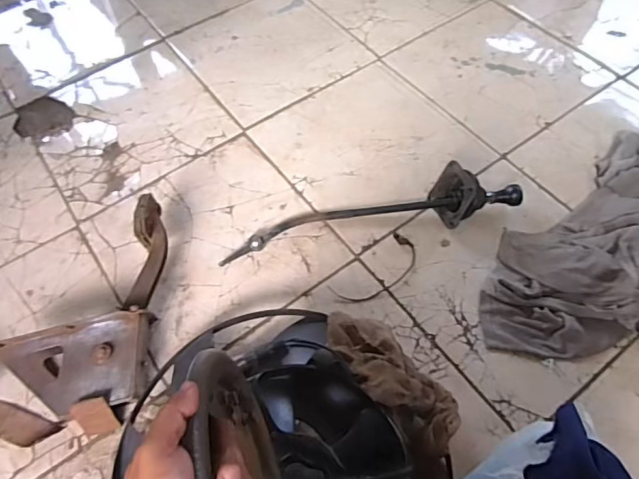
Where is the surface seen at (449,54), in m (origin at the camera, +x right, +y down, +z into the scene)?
(0.320, -0.454, 1.177)

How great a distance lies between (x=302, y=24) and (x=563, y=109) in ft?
2.151

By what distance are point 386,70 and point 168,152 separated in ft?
1.790

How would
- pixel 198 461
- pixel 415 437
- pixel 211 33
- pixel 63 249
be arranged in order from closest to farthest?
pixel 198 461, pixel 415 437, pixel 63 249, pixel 211 33

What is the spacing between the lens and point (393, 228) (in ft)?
3.059

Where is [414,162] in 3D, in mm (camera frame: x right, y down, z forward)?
(201, -163, 1017)

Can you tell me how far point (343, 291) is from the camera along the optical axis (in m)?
0.872

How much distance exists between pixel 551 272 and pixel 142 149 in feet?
2.805

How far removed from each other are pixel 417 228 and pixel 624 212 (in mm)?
376

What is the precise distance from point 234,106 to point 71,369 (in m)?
0.647

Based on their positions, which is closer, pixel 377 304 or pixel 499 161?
pixel 377 304

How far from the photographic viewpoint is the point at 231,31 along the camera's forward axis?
3.952 ft

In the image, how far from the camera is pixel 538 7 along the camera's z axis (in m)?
1.244

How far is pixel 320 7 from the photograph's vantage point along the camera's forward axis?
4.104 feet

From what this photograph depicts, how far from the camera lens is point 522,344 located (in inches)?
31.80

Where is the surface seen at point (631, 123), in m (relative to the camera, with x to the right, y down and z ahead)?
(0.668, -0.249, 1.043)

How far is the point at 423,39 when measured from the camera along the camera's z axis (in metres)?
1.205

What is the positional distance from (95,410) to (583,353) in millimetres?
771

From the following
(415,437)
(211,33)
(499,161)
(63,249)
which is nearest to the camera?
(415,437)

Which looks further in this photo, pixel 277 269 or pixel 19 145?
pixel 19 145

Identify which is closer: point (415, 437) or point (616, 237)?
point (415, 437)

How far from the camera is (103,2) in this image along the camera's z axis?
1.246 metres

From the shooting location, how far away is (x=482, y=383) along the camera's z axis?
78.7 cm
